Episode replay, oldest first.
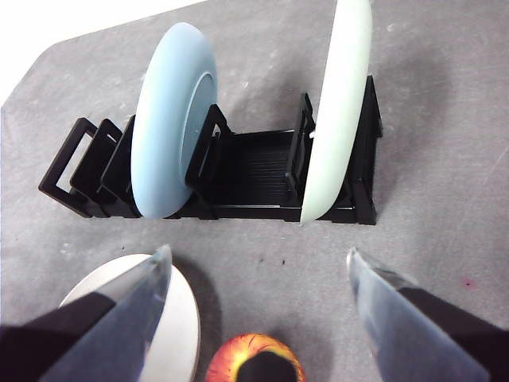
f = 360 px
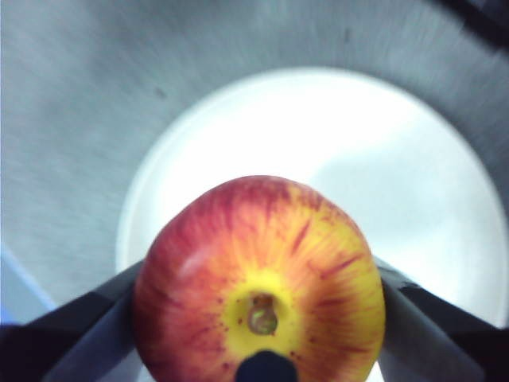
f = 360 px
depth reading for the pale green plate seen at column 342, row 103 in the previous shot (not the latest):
8.7 in.
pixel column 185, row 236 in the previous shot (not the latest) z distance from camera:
16.7 in.
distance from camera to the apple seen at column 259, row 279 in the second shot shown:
3.4 in.
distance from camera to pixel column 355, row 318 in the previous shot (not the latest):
12.0 in.
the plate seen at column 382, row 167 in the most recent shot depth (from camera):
8.0 in.
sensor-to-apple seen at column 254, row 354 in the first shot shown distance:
10.3 in.
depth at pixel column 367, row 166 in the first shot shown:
12.2 in.
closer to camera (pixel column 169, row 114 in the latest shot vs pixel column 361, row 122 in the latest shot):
Pixel column 361, row 122 in the latest shot.
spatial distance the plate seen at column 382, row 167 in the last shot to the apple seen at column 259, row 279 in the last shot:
5.6 in.
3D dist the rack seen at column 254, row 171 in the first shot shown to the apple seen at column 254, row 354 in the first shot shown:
8.6 in.
